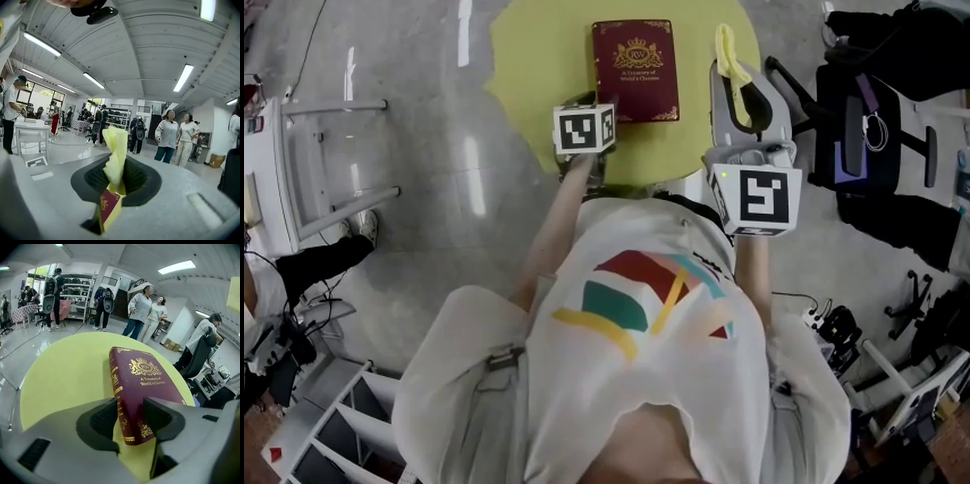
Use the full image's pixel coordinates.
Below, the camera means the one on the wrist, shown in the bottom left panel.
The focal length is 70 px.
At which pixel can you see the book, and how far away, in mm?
(142, 385), 130 mm

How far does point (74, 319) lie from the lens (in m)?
2.525

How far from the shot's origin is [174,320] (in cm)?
239.3

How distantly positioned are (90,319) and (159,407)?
328.2cm

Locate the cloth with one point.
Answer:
(239, 296)

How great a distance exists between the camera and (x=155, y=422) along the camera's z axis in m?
0.057

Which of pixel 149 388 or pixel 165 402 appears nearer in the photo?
pixel 165 402

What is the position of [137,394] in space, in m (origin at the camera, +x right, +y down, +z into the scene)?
(0.029, 0.053, 0.114)

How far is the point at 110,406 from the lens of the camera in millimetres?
77

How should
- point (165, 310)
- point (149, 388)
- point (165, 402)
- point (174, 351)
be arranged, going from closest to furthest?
point (165, 402), point (149, 388), point (165, 310), point (174, 351)

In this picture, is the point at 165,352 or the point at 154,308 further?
the point at 165,352

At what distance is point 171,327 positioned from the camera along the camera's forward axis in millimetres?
2574

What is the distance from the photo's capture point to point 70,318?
8.106 ft

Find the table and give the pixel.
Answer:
(64, 380)

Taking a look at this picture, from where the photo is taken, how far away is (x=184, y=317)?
213.9 cm

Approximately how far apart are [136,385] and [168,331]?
3.843 meters

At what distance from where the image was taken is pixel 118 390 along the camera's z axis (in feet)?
0.392

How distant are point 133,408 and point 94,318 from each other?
323.4cm

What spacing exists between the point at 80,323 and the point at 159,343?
12.452ft

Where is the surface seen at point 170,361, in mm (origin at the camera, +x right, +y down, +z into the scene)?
(1928, -116, 2277)
